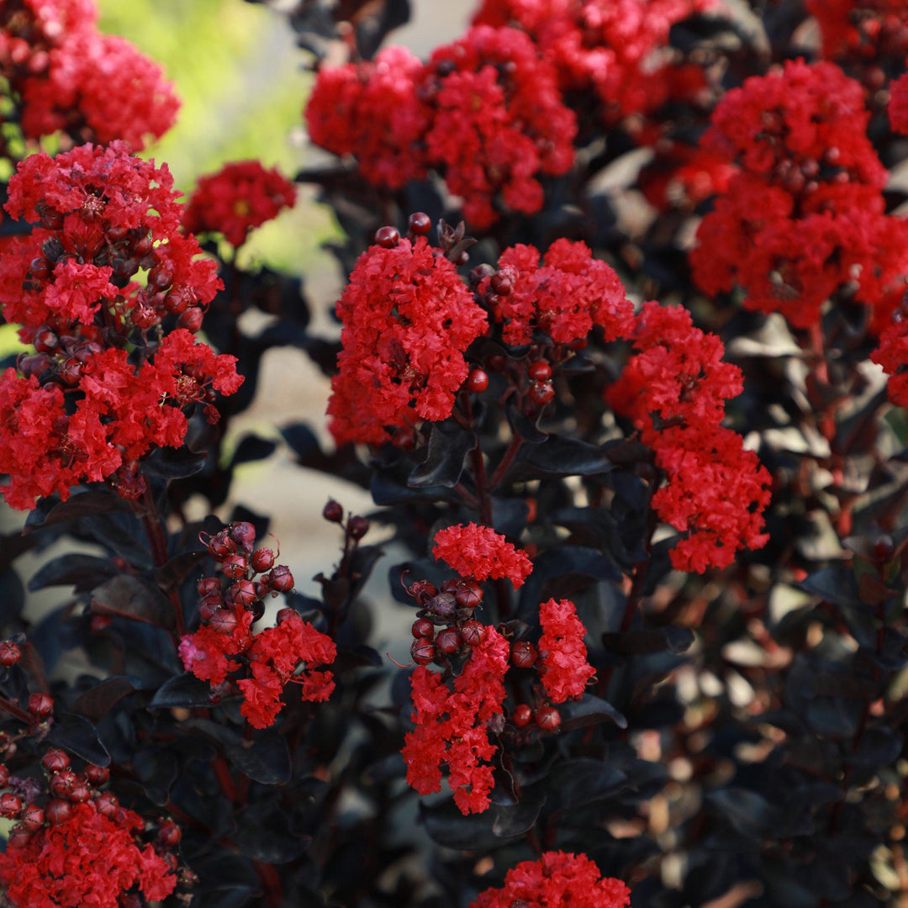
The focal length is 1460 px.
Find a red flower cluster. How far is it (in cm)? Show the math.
Location: (693, 439)
Edges: (653, 303), (729, 564)
Apparent size = √((729 − 653)² + (564 − 303)²) = 272 px
Real size ≈ 8.1 cm
Depth = focal length × real size ÷ apparent size = 1460 × 8.1 ÷ 272 = 43.5 cm
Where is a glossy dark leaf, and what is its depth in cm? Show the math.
Location: (102, 697)
Edges: (78, 713), (131, 680)
Apparent size = √((131 − 78)² + (713 − 680)²) = 62 px
Real size ≈ 1.9 cm
Depth = focal length × real size ÷ apparent size = 1460 × 1.9 ÷ 62 = 44.7 cm
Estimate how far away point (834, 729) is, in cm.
50.2
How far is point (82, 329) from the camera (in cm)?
41.5
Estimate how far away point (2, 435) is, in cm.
39.9
